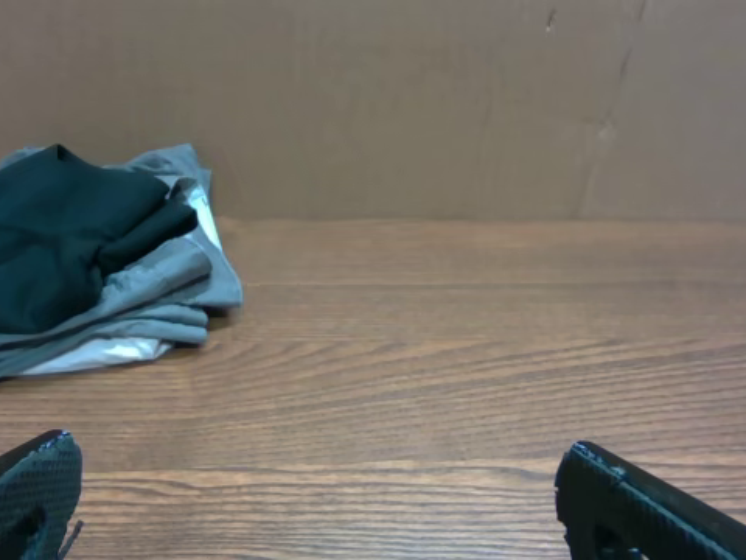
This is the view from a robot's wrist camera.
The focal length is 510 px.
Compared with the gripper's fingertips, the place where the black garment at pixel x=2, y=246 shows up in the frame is higher.
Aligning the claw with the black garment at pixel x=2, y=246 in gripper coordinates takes 227 millimetres left and 61 millimetres down.
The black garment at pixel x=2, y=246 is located 348 millimetres from the end effector's fingertips.
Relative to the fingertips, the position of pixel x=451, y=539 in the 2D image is lower.
